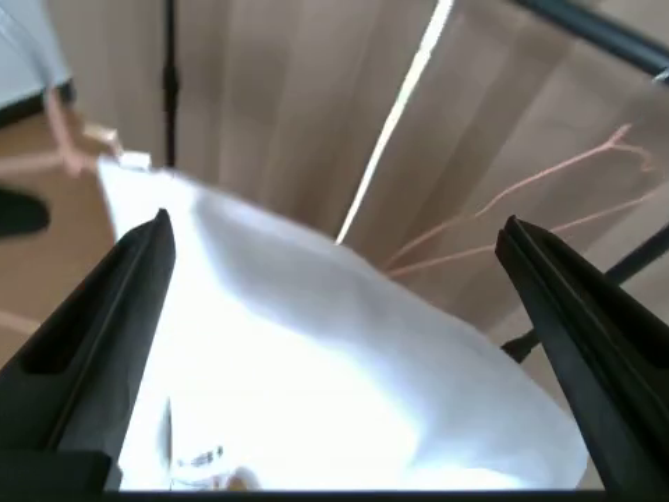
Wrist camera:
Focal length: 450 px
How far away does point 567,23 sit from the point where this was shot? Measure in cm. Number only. 37.7
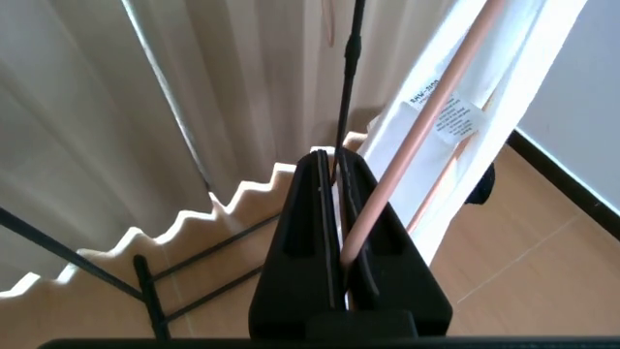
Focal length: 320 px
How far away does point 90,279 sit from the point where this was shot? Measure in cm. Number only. 119.3
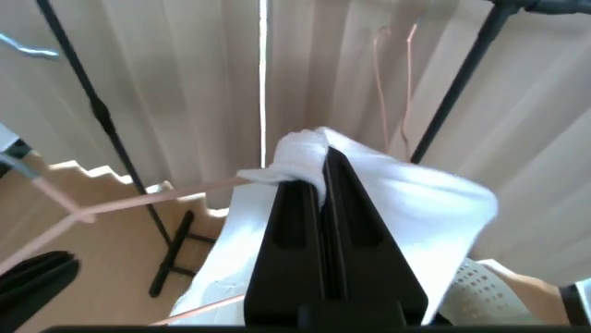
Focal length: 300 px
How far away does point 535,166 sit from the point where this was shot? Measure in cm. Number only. 82.6
